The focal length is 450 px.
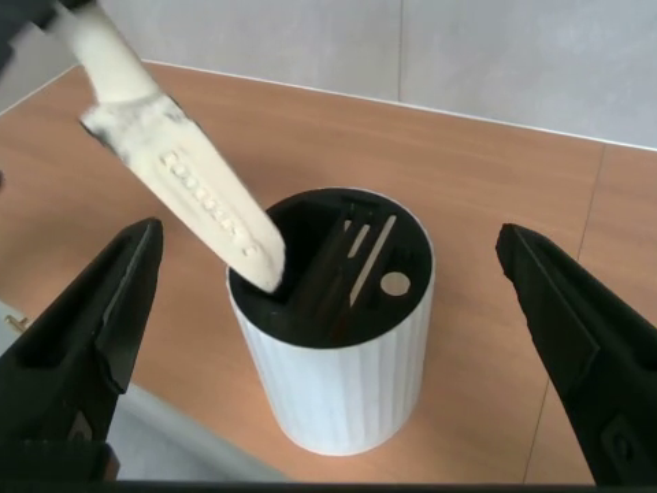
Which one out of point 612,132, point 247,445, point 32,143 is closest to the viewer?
point 247,445

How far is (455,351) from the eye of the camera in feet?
1.595

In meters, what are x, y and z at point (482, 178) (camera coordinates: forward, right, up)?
(0.672, 0.225, 0.099)

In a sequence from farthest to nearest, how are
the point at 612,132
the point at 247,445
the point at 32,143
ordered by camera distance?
the point at 32,143 → the point at 612,132 → the point at 247,445

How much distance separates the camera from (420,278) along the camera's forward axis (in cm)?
30.9

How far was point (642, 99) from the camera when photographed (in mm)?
612

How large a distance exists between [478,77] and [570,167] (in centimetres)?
18.8

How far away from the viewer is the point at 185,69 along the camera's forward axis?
0.968 m

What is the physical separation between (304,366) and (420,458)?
193mm

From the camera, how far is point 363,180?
69.5 cm

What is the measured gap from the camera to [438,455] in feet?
1.372

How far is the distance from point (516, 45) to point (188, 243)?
20.99 inches

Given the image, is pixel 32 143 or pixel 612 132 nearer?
pixel 612 132

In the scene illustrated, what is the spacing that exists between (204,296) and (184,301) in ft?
0.090

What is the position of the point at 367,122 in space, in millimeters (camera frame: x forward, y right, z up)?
(792, 67, 217)

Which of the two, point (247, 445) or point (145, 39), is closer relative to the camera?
point (247, 445)

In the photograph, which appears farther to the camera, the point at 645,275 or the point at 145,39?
the point at 145,39

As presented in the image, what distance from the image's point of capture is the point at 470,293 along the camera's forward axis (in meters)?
0.533

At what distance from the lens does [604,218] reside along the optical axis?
59.6 centimetres

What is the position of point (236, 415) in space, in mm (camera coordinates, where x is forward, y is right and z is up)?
(459, -96, -176)

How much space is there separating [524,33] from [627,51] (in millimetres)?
123

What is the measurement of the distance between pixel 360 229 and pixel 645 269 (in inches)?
15.72

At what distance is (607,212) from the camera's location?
1.975 feet
